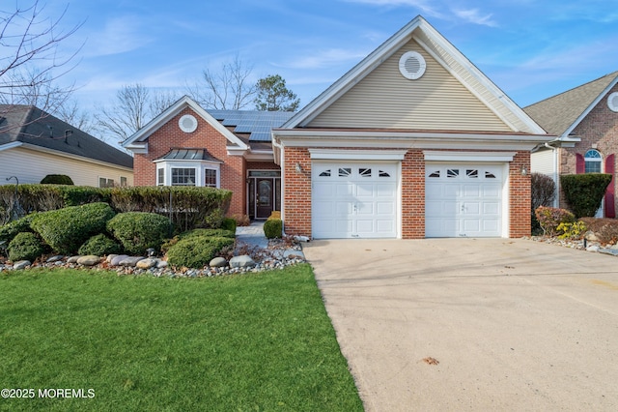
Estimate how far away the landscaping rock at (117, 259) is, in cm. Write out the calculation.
Opposite edges: (110, 257), (129, 256)
Actual size ≈ 38.1 cm
Size in pixels = √((129 − 110)² + (257 − 256)²) = 19 px
Focal length ≈ 340 px
Depth = focal length × actual size ÷ size in pixels = 340 × 38.1 ÷ 19 = 681.8 cm
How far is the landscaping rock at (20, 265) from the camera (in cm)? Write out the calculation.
Opposite edges: (12, 266), (31, 263)
Actual size ≈ 38.9 cm
Size in pixels = √((31 − 12)² + (266 − 263)²) = 19 px
Depth = focal length × actual size ÷ size in pixels = 340 × 38.9 ÷ 19 = 696.1 cm
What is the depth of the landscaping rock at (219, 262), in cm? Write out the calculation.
Opposite edges: (208, 264), (227, 261)
Actual size ≈ 37.3 cm
Size in pixels = √((227 − 208)² + (264 − 261)²) = 19 px
Depth = focal length × actual size ÷ size in pixels = 340 × 37.3 ÷ 19 = 667.5 cm
